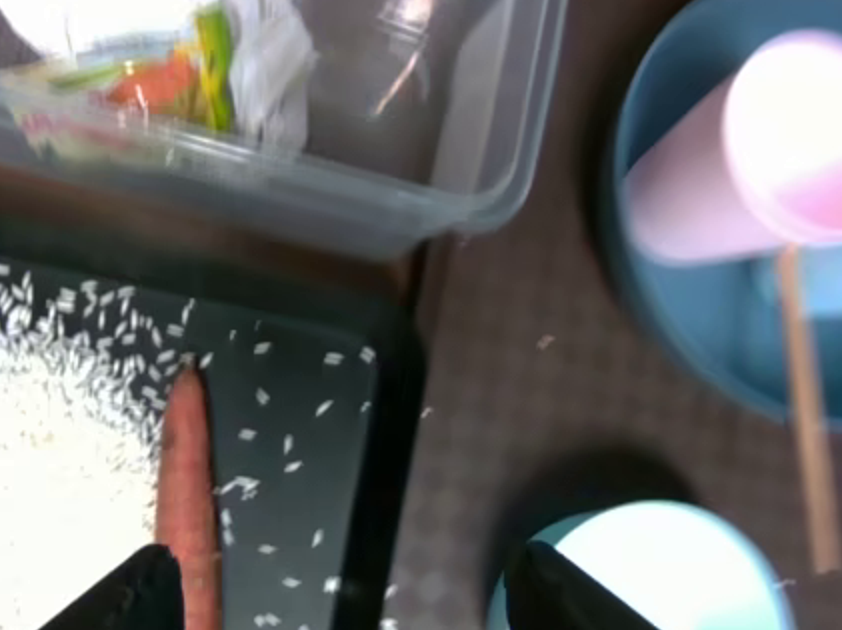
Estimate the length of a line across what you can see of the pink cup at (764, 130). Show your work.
Physical size ≈ 7.1 cm
Endpoints: (753, 55), (781, 247)
Size in pixels = √((781 - 753)² + (247 - 55)²) = 194 px
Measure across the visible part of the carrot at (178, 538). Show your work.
Physical size ≈ 2.1 cm
Endpoints: (159, 540), (214, 536)
Size in pixels = √((214 - 159)² + (540 - 536)²) = 55 px
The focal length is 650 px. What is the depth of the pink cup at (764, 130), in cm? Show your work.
Depth = focal length · physical size / size in pixels = 650 · 7.1 / 194 = 23.8 cm
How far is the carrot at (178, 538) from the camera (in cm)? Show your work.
Depth = focal length · physical size / size in pixels = 650 · 2.1 / 55 = 24.8 cm
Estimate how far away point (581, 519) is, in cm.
28.1
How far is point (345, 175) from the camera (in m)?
0.194
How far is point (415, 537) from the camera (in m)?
0.280
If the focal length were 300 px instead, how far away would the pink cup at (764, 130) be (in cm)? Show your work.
Depth = focal length · physical size / size in pixels = 300 · 7.1 / 194 = 11.0 cm
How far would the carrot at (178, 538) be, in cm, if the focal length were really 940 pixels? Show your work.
Depth = focal length · physical size / size in pixels = 940 · 2.1 / 55 = 35.9 cm
